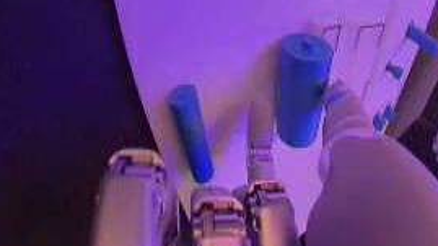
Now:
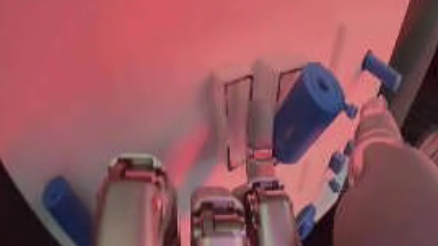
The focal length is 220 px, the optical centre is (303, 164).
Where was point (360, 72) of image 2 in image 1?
[404, 39]
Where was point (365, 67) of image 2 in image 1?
[408, 35]
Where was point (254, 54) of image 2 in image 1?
[336, 9]
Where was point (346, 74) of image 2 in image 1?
[393, 39]
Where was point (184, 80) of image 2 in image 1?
[288, 20]
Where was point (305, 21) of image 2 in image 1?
out of view
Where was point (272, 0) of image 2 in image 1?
out of view
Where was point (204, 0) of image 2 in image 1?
out of view
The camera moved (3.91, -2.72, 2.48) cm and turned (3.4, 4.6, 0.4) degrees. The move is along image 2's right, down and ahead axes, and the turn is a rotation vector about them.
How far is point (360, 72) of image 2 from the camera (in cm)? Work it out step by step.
Match in image 1: (404, 39)
Lens distortion: too large to triangulate
Depth ≈ 23.7 cm
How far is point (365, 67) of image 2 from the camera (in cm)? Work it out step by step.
Match in image 1: (408, 35)
Lens distortion: too large to triangulate
Depth ≈ 22.9 cm
